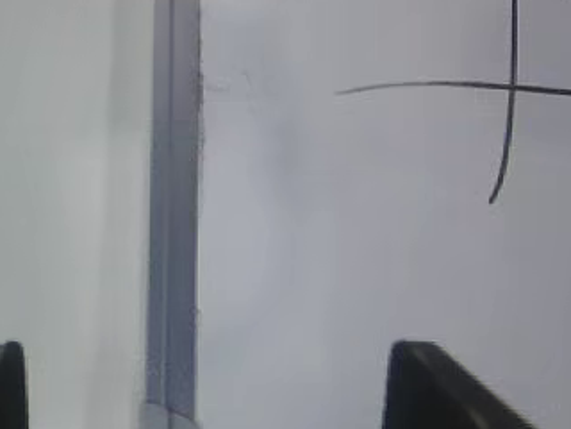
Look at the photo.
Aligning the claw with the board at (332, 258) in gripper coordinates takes 0.05 m to the right and 0.06 m down.
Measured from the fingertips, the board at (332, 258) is 0.19 m away.
